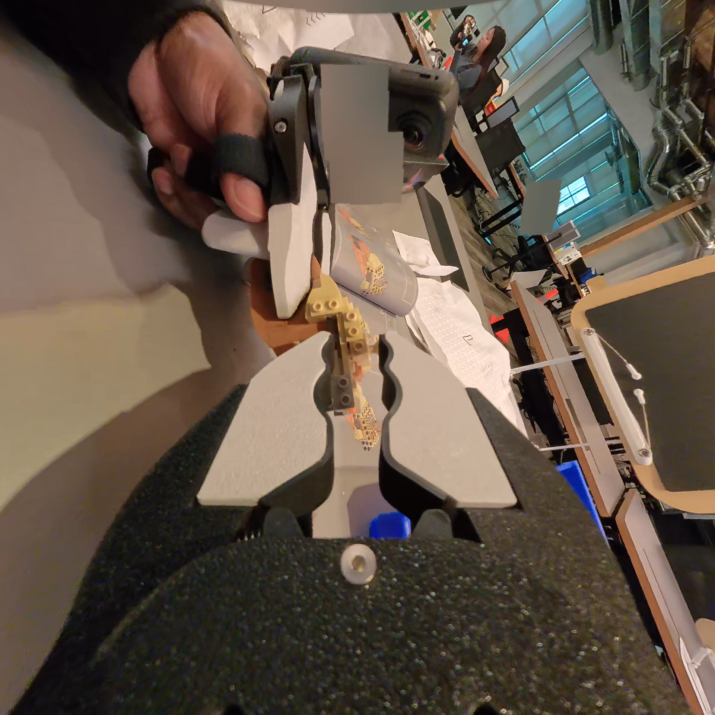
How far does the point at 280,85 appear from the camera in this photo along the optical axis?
6.51 inches

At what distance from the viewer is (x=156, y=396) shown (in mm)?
171

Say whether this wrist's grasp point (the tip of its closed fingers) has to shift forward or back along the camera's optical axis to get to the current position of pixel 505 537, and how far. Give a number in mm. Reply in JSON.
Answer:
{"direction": "back", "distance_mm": 87}

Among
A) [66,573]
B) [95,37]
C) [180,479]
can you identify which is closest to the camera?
[180,479]

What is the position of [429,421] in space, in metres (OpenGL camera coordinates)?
(0.020, -0.018, -0.082)

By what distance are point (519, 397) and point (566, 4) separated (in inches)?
269.34

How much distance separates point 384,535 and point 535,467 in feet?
0.614

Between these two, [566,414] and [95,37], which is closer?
[95,37]

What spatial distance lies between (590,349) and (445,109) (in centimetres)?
46.9

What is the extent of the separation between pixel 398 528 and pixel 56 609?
0.572ft

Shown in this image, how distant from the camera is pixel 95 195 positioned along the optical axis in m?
0.186

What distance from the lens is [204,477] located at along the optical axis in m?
0.067

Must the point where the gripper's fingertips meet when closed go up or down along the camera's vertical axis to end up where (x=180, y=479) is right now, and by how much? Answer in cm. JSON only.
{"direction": "down", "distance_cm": 3.6}

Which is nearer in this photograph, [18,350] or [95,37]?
[18,350]

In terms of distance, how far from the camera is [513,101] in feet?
10.218

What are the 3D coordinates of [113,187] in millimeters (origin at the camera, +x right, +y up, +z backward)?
(-160, 111, -196)

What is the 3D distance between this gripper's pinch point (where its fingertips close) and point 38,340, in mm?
154

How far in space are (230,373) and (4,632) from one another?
13.9cm

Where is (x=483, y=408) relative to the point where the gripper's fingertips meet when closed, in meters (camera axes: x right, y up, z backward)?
(0.037, -0.024, 0.056)

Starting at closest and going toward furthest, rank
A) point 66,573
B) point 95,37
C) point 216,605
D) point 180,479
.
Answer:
point 216,605 < point 180,479 < point 66,573 < point 95,37

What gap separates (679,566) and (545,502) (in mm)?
2556

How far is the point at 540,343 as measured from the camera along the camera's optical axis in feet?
5.119

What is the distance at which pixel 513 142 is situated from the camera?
9.890 feet

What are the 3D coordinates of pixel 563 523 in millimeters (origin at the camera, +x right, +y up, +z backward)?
(41, -33, -60)

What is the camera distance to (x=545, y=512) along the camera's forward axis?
0.062 m

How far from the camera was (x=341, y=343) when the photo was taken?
0.481 ft

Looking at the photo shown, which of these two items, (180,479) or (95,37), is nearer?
(180,479)
